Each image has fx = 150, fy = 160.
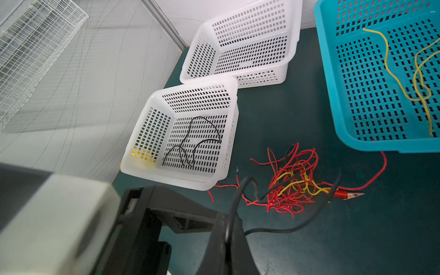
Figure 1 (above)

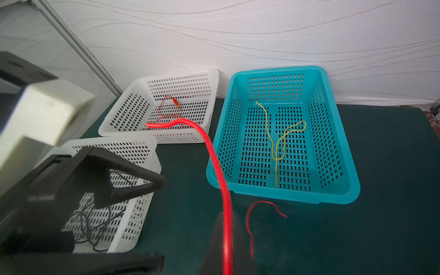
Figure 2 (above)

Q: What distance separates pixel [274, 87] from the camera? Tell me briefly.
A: Somewhere near 0.485 m.
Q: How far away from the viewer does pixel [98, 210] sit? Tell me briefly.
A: Roughly 0.416 m from the viewpoint.
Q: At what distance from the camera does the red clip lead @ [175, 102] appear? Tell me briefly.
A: The red clip lead @ [175, 102] sits about 0.605 m away.
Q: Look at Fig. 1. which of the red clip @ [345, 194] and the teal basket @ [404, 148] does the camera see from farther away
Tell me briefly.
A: The red clip sits farther back.
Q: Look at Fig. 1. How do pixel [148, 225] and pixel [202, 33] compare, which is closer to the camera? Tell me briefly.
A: I'd say pixel [148, 225].
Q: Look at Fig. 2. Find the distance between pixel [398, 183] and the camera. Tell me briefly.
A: Close to 0.322 m.
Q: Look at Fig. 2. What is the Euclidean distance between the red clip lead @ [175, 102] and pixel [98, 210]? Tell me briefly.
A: Just about 0.390 m.
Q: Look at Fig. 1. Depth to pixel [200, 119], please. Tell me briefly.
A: It's about 0.524 m away.
